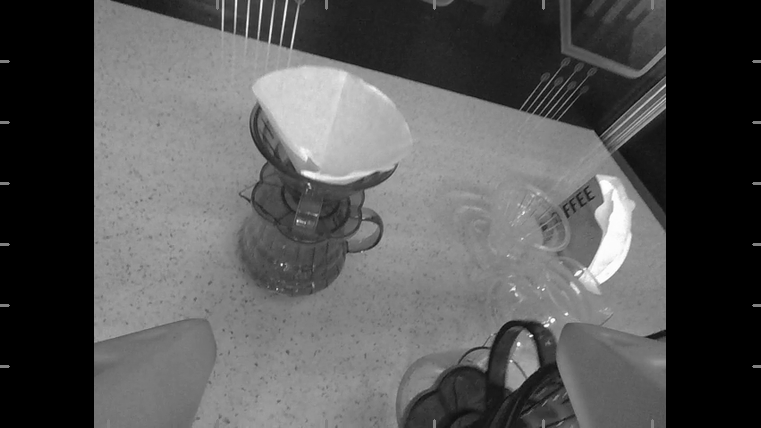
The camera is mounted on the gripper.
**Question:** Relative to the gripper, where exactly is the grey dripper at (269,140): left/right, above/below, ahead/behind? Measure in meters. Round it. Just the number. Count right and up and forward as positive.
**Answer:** -0.07, 0.02, 0.14

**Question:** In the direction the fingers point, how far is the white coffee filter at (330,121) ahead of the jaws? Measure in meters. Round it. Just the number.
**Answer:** 0.21

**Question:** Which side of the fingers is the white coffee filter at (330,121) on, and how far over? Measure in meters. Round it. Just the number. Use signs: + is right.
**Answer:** -0.04

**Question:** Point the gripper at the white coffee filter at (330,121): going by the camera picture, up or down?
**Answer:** up

